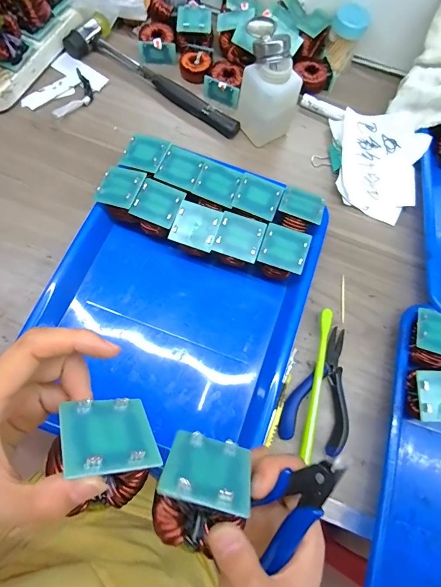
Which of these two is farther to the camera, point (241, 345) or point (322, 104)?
point (322, 104)

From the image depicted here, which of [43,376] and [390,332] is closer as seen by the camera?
[43,376]

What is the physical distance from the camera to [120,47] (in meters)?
0.521

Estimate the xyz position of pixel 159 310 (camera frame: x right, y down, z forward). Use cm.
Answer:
(-6.6, 1.9, 37.3)

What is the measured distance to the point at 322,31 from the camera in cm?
47.4

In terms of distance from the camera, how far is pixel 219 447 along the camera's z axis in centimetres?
19.8

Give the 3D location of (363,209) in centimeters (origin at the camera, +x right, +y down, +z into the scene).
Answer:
(18.1, -10.6, 43.7)

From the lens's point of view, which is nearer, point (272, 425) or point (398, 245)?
point (272, 425)

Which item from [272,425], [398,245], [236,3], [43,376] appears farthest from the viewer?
[236,3]

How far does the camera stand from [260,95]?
40.5 cm

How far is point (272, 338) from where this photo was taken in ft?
1.199

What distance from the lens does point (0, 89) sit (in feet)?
1.424

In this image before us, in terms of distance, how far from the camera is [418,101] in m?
0.446

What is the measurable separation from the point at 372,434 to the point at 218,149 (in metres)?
0.381

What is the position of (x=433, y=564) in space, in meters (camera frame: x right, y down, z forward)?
(0.193, 0.245, 0.312)

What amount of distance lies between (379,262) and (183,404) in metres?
0.282

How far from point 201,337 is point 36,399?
19.2 cm

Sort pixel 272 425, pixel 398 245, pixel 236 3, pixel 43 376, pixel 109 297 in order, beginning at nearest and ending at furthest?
pixel 43 376 → pixel 272 425 → pixel 109 297 → pixel 398 245 → pixel 236 3

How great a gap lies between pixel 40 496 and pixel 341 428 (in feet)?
0.898

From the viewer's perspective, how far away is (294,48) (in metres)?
0.465

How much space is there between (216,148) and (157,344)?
0.268 meters

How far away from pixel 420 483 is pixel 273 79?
17.71 inches

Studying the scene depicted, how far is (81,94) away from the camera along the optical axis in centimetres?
46.7
